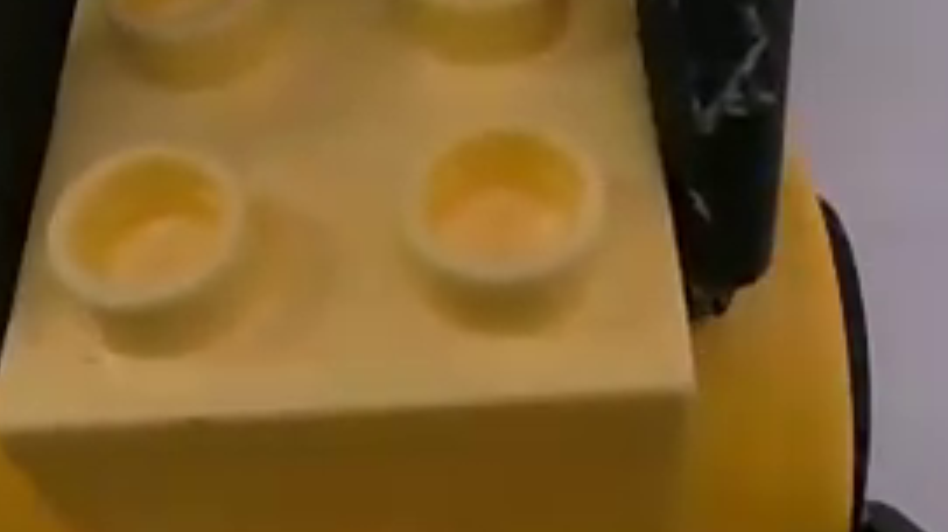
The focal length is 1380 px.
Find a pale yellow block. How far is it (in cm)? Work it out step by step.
Location: (351, 232)
Edge pixels: (34, 237), (667, 206)
Apparent span = √((667 - 34)² + (237 - 206)²) = 634 px
Physical span ≈ 3.1 cm
Distance from the camera = focal length × physical span / apparent span = 1380 × 3.1 / 634 = 6.7 cm
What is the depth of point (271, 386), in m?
0.063
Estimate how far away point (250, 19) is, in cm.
7.4
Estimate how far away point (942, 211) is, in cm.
12.3
